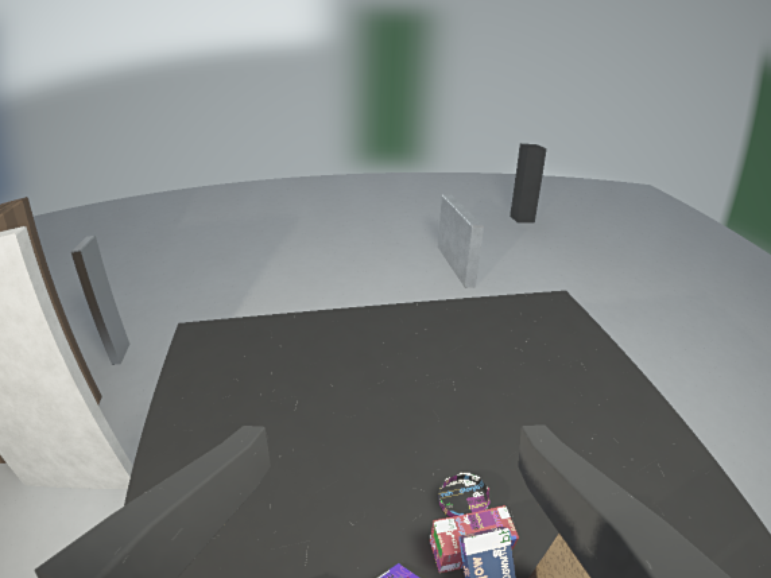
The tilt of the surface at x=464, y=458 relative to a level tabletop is 0°.
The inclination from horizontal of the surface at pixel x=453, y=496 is 0°.
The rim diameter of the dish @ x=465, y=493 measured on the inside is 5.4 cm.
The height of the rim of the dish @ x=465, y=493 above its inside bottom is 1.1 cm.
